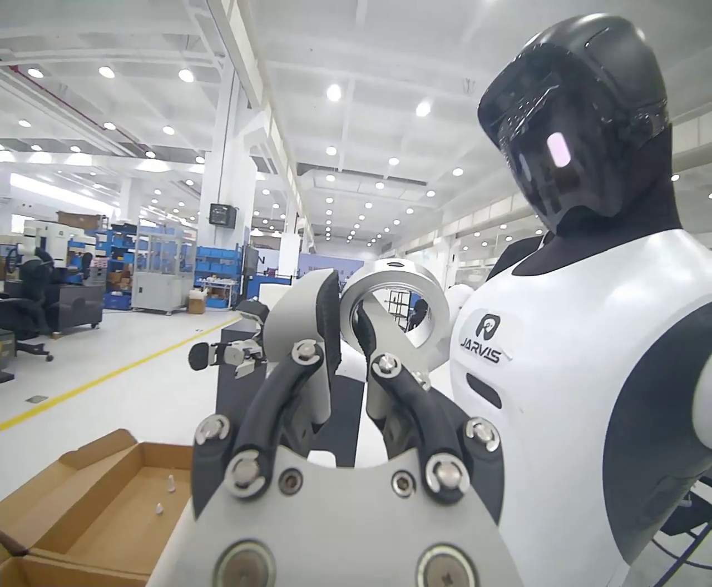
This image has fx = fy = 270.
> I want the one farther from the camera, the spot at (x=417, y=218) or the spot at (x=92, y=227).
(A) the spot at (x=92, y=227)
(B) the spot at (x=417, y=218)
(B) the spot at (x=417, y=218)
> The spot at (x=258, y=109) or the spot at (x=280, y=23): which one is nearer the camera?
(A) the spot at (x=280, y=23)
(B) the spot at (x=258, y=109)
(A) the spot at (x=280, y=23)
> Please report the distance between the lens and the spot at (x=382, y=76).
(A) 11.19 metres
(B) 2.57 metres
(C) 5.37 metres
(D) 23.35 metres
(C) 5.37 metres
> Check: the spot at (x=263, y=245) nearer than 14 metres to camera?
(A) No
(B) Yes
(B) Yes
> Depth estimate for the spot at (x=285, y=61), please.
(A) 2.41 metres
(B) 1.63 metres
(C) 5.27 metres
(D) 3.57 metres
(C) 5.27 metres
